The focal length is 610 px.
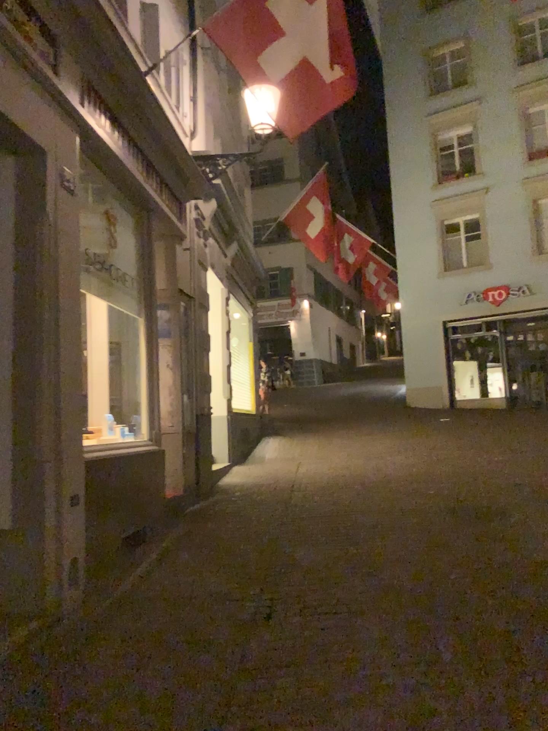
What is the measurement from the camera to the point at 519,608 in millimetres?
3678

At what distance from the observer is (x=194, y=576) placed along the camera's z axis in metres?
4.48

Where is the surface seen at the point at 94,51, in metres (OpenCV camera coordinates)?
(-1.32, -2.25, 4.47)

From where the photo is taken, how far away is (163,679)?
3.07 m

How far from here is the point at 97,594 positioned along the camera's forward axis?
4.14 m

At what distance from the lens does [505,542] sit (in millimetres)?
4867

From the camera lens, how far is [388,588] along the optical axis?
13.4ft

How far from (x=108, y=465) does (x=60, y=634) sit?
1.42 m

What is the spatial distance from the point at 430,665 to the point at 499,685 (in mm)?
331

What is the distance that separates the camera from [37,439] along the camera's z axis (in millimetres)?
3896

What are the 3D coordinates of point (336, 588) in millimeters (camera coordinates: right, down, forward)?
(439, 1579, 4160)

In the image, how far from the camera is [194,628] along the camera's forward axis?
12.0 ft

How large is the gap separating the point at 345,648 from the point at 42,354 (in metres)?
2.57

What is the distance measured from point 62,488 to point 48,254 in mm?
1543

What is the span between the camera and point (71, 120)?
4309 millimetres

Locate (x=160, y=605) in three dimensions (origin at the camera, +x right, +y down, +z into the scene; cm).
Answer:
(-74, 163, 399)
